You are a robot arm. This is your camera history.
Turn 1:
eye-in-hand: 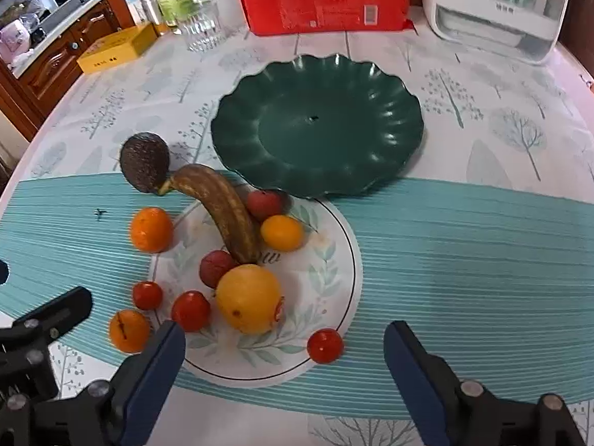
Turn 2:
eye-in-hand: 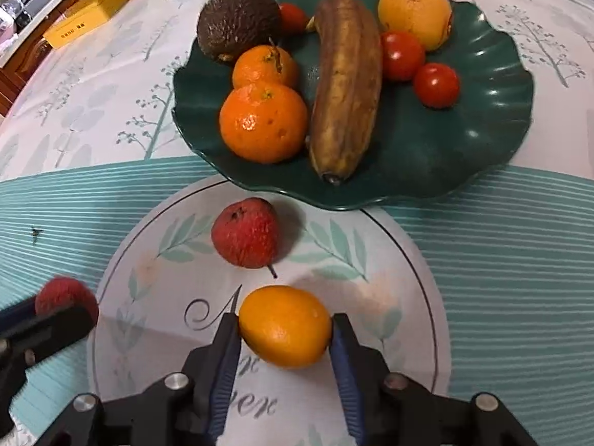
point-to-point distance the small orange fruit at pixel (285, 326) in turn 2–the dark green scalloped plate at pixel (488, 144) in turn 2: 13.2 cm
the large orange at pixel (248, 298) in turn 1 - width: 5.0 cm
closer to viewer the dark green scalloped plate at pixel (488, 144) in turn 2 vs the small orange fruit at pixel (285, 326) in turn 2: the small orange fruit
